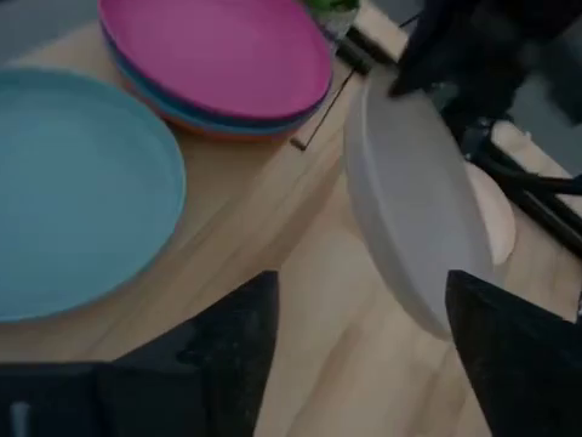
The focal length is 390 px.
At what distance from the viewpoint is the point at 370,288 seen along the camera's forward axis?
1.677 feet

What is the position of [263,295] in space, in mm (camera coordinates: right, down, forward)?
(-6, 17, 88)

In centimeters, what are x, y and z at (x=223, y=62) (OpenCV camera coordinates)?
(-5.8, -13.5, 34.9)

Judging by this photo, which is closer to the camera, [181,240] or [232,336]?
[232,336]

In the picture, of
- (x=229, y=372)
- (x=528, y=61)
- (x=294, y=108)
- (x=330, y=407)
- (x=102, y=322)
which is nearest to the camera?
(x=229, y=372)

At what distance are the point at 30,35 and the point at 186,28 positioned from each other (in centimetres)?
141.8

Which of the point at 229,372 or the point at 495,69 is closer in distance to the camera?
the point at 229,372

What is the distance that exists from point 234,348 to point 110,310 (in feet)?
0.78

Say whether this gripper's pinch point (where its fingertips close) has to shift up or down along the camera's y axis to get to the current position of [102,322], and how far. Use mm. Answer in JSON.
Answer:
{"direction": "down", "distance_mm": 49}

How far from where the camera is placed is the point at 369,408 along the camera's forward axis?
1.466 feet

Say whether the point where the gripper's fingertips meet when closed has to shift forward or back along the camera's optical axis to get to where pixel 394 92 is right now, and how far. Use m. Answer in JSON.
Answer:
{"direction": "forward", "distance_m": 0.170}

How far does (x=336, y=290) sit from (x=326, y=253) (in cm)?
5.1

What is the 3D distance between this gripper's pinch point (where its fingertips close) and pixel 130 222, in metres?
0.23

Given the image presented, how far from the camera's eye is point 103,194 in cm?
29.4

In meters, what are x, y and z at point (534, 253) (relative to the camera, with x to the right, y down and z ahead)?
(0.423, 0.060, 0.639)

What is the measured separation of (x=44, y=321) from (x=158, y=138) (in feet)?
0.48

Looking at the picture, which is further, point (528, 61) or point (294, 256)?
point (294, 256)

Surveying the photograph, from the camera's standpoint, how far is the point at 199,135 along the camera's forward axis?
0.35 m

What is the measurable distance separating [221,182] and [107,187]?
8.4 centimetres

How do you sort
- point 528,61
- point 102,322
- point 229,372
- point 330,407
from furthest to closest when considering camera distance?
point 330,407 > point 102,322 > point 528,61 > point 229,372

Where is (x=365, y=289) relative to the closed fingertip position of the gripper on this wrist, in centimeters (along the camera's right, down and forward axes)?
(7.7, 7.3, 40.2)

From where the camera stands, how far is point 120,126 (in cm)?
31.8

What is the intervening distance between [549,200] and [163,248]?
70.2 centimetres

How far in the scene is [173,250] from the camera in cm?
30.4

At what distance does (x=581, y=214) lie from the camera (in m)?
0.71

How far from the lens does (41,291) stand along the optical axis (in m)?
0.25

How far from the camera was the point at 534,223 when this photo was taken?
670 millimetres
